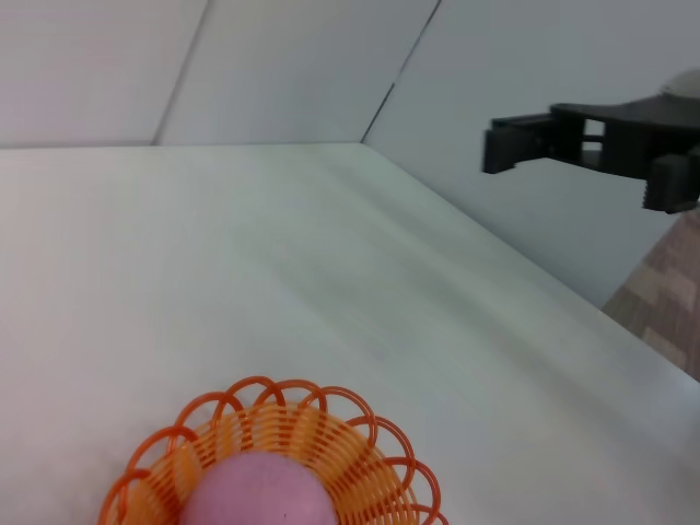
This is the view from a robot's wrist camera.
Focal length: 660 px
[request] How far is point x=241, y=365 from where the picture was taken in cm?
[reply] 38.6 centimetres
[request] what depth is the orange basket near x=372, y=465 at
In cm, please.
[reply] 32.3 centimetres
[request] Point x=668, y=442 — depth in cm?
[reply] 58.0 centimetres
